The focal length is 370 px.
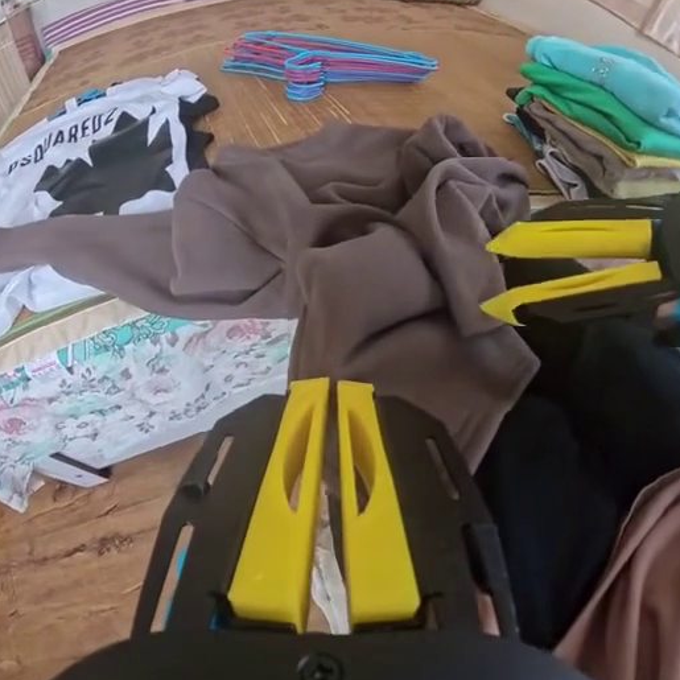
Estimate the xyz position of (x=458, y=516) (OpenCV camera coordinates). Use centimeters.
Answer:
(2.6, 3.8, 7.3)

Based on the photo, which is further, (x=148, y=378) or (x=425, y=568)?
(x=148, y=378)

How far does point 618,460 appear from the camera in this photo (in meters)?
0.25

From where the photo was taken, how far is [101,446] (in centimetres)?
60.9

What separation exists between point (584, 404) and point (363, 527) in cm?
32.1

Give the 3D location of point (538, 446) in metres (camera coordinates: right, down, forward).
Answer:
(0.160, 0.082, 0.266)

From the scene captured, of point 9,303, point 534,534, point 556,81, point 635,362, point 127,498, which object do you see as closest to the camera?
point 534,534

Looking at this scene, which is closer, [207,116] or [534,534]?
[534,534]

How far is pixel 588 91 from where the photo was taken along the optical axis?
0.47 meters

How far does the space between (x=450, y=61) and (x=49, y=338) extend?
1.32m

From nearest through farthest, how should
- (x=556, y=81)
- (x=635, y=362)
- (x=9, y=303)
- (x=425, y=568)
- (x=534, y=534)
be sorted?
(x=425, y=568) → (x=534, y=534) → (x=635, y=362) → (x=9, y=303) → (x=556, y=81)

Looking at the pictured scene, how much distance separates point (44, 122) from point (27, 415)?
87.8cm

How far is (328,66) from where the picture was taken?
29.69 inches

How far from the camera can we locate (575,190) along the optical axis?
601mm

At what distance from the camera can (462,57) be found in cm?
105.3

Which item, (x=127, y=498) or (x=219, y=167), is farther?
(x=127, y=498)

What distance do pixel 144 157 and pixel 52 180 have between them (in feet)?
0.67

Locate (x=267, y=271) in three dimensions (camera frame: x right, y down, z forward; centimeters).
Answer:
(-8.7, -8.4, 44.4)

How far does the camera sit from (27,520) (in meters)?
0.81

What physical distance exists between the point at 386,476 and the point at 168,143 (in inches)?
29.52

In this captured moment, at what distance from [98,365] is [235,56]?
90.4cm

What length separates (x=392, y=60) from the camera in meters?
0.75

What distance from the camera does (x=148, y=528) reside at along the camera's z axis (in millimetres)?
840
